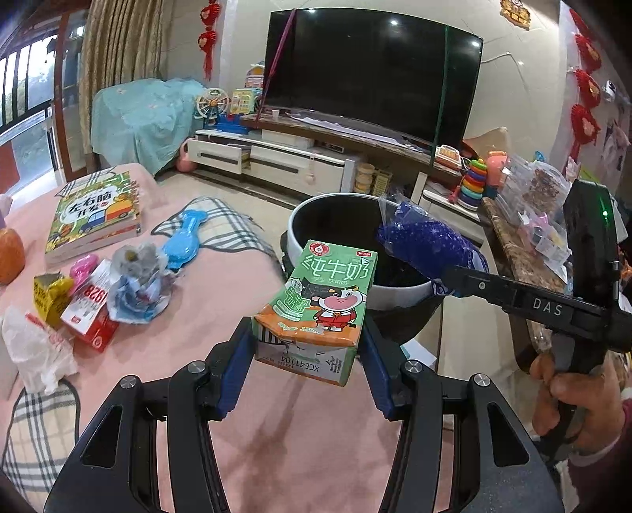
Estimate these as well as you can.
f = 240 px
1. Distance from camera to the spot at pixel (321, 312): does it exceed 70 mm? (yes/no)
Yes.
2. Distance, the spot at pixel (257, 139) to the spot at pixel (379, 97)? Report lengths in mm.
About 740 mm, straight-line.
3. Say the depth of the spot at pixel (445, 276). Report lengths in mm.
164 mm.
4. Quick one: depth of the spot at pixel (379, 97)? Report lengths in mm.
Close to 1016 mm.
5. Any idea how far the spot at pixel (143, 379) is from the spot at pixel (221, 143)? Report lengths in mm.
Looks like 1584 mm.
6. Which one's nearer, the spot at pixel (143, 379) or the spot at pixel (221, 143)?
The spot at pixel (143, 379) is nearer the lens.
